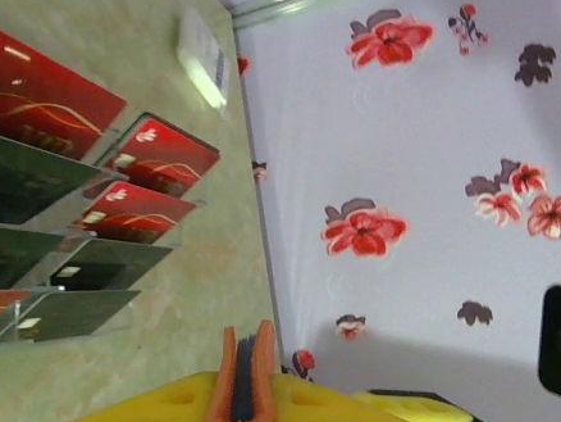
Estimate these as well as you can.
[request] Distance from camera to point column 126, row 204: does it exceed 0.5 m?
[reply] No.
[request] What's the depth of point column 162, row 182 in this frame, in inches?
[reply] From where the picture was taken, point column 162, row 182 is about 11.6 in away.
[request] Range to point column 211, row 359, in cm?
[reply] The distance between the lens and point column 211, row 359 is 50.7 cm.
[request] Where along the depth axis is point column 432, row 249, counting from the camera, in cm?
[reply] From the lens, point column 432, row 249 is about 71.3 cm away.
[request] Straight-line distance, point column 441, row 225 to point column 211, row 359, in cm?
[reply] As the crow flies, point column 441, row 225 to point column 211, row 359 is 37.8 cm.
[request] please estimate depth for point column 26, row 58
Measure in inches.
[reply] The z-distance from the camera to point column 26, row 58 is 6.7 in.
